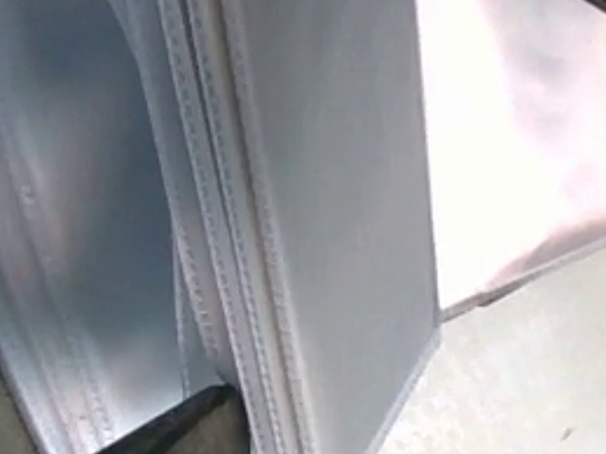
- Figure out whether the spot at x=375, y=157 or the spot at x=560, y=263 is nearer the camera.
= spot at x=375, y=157
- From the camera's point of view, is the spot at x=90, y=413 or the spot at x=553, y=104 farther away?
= spot at x=553, y=104
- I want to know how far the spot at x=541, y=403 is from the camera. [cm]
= 25.1
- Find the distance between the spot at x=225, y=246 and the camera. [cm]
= 13.7
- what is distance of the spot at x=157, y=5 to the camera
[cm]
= 12.4
